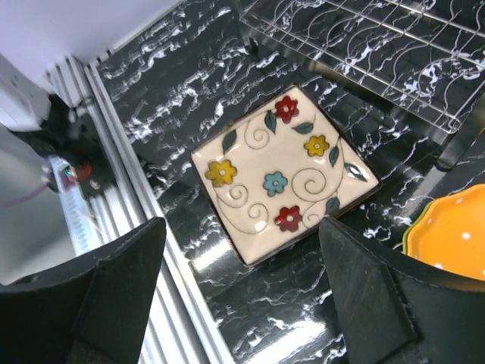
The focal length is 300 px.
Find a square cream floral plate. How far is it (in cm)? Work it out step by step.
Pixel: (280, 171)
Endpoints: (217, 211), (340, 134)
Span in the image = √((340 − 217)² + (211 − 134)²) = 145 px
Physical span ≈ 20.4 cm
Depth = focal length × physical span ÷ span in the image = 300 × 20.4 ÷ 145 = 42.2 cm
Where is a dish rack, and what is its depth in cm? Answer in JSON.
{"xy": [410, 56], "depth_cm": 45.3}
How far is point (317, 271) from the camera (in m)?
0.389
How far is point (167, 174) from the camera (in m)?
0.515
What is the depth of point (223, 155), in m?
0.466
